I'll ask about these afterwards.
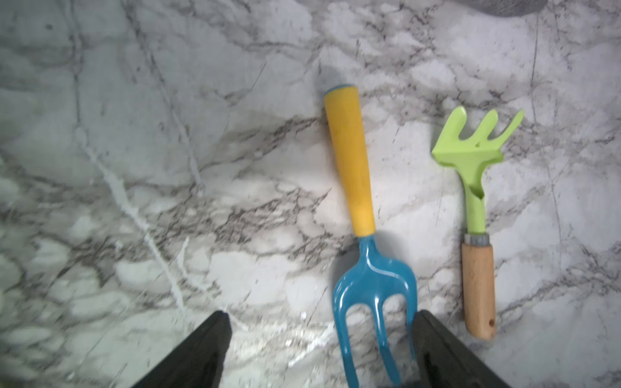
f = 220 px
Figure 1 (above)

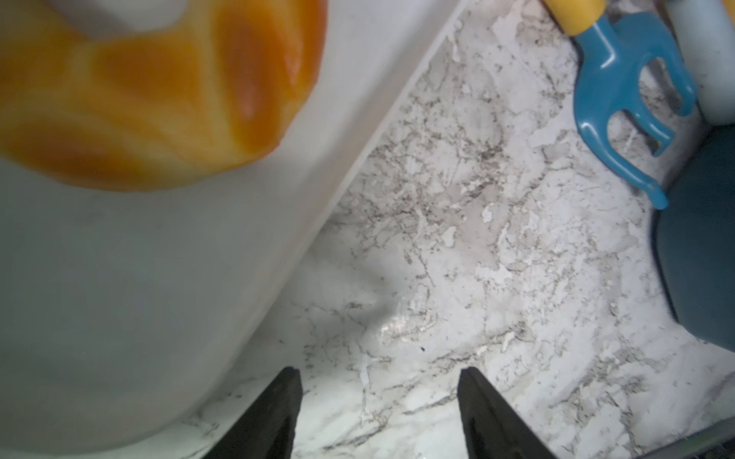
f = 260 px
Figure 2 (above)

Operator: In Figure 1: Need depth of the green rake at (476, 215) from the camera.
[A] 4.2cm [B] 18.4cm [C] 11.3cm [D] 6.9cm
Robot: [B] 18.4cm
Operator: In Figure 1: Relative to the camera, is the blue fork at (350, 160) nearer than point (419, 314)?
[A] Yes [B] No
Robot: [B] No
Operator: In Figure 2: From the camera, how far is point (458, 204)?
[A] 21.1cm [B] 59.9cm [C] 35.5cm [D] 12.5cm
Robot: [D] 12.5cm
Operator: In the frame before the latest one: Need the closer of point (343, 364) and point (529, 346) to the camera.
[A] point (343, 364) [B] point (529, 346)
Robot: [A] point (343, 364)
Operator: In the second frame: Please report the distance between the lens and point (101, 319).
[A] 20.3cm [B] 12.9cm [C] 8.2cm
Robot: [C] 8.2cm
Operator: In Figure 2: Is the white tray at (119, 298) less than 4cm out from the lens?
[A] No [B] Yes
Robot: [A] No
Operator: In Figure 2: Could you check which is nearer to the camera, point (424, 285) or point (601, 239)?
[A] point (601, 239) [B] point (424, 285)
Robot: [B] point (424, 285)
